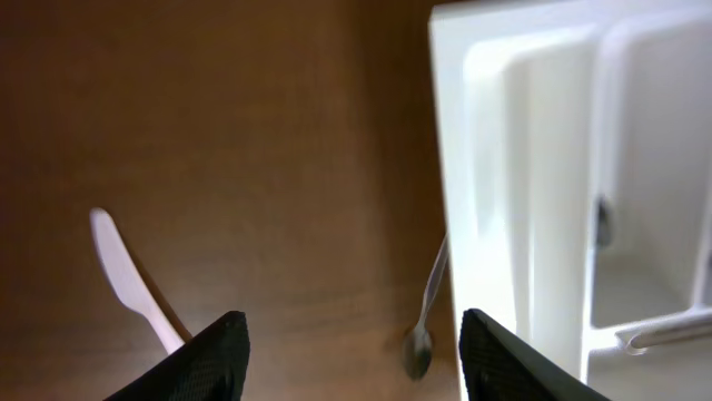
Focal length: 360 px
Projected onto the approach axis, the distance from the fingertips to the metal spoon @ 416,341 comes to 15cm.
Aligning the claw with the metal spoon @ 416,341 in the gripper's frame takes 5cm right and 17cm down.
